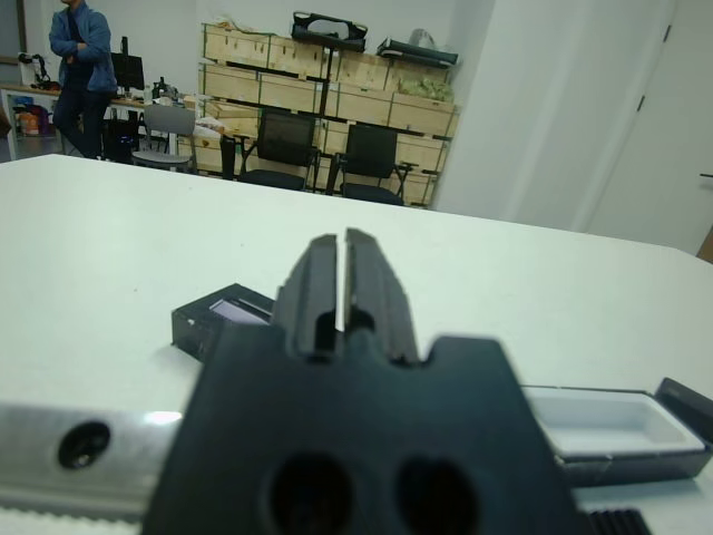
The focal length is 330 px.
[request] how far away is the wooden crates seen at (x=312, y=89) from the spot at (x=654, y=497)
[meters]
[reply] 2.914 meters
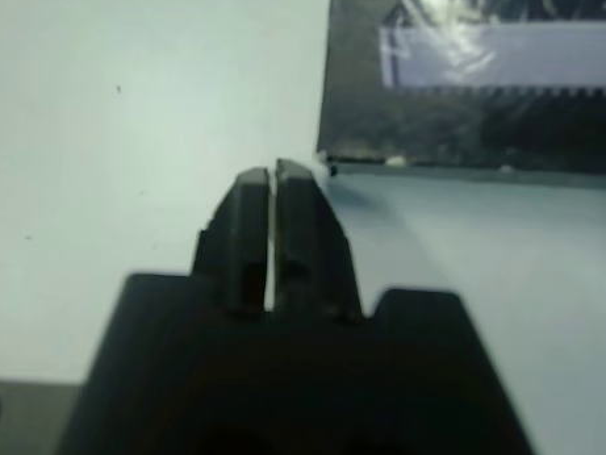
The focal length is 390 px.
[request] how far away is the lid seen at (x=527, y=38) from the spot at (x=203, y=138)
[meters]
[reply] 0.088 meters
